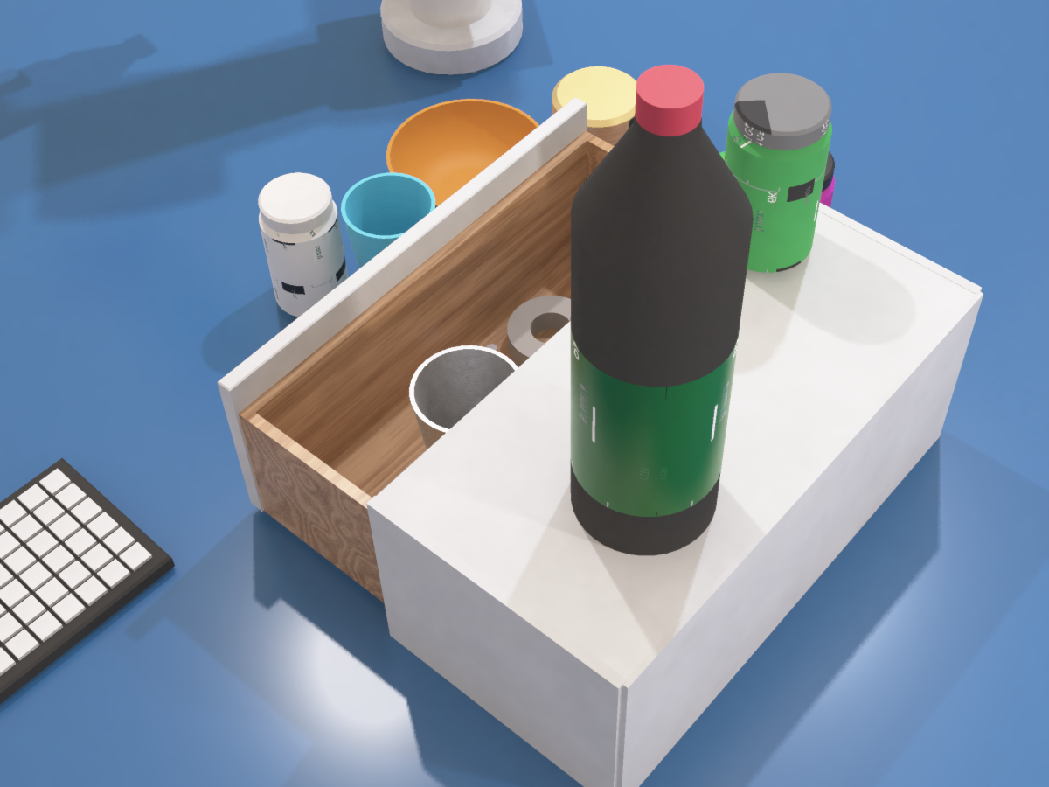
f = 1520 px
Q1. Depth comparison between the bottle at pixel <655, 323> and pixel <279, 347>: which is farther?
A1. pixel <279, 347>

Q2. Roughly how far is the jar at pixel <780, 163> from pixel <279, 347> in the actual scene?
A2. approximately 34.6 cm

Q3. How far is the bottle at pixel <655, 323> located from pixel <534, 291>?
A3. approximately 49.6 cm

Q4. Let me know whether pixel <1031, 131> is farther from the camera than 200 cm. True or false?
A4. false

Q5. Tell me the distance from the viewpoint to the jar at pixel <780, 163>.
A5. approximately 94.6 cm

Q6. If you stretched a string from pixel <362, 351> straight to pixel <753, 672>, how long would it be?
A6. approximately 34.7 cm

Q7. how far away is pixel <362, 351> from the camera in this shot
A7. approximately 107.4 cm

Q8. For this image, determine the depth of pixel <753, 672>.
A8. approximately 101.3 cm

